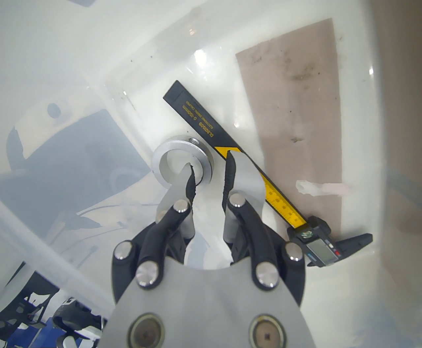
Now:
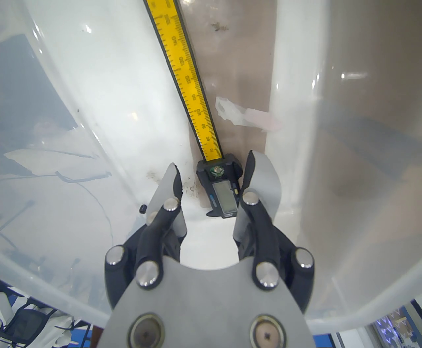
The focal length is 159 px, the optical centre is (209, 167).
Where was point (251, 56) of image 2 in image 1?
[323, 150]
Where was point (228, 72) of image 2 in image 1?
[305, 163]
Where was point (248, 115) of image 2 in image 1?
[324, 188]
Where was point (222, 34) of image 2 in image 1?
[299, 142]
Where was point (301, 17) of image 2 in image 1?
[360, 117]
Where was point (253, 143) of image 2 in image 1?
[331, 206]
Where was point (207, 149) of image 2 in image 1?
[292, 220]
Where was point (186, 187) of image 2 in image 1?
hidden
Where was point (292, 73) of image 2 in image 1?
[358, 153]
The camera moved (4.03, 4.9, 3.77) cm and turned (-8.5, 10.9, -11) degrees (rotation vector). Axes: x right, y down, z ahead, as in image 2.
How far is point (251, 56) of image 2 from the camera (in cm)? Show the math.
Match in image 1: (323, 150)
Lens distortion: small
With the camera's turn undone = (323, 150) rotated by (8.5, -10.9, 11) degrees = (287, 146)
Shift in y = 146 − 56 = 90 px
Pixels from centre = 146 − 167 = -21 px
Depth = (focal length × move down − pixels from centre × move ahead) / shift = (159 × 4.9 − (-21) × 3.77) / 90 = (779.1 − (-79.17)) / 90 = 858.27 / 90 = 9.5 cm
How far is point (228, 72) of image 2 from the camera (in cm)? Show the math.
Match in image 1: (305, 163)
Lens distortion: small
With the camera's turn undone = (305, 163) rotated by (8.5, -10.9, 11) degrees = (269, 155)
Shift in y = 155 − 72 = 83 px
Pixels from centre = 155 − 167 = -12 px
Depth = (focal length × move down − pixels from centre × move ahead) / shift = (159 × 4.9 − (-12) × 3.77) / 83 = (779.1 − (-45.24)) / 83 = 824.34 / 83 = 9.9 cm
